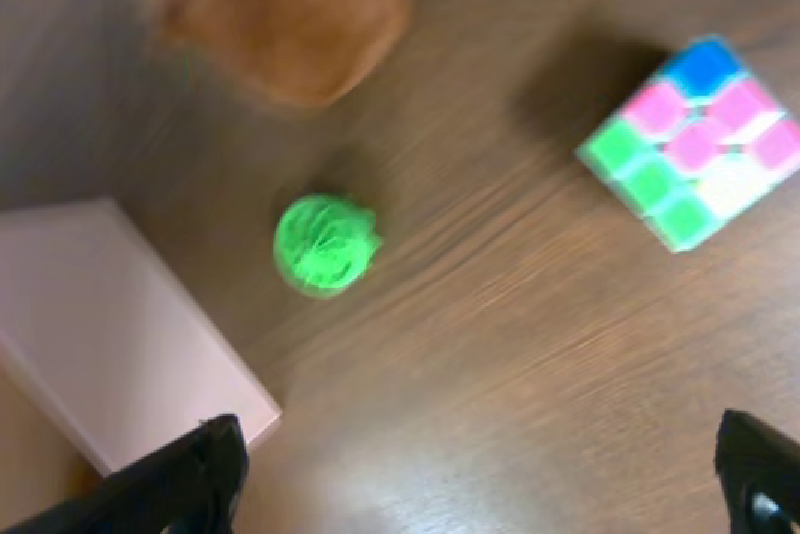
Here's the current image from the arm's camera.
Question: Left or right: which way does the brown plush travel to reach the colour cube at (697, 149) in this shot?
Options: left | right
Answer: right

Question: For the gripper to avoid the brown plush, is the correct image-space direction down or up?
Options: down | up
Answer: down

Question: Which direction on screen, down or up, brings the brown plush to the colour cube at (697, 149)?
Options: down | up
Answer: down

Question: Determine whether a 8 centimetres forward translation of the gripper leaves the fingertips short of the point level with the brown plush.
Options: Yes | No
Answer: Yes

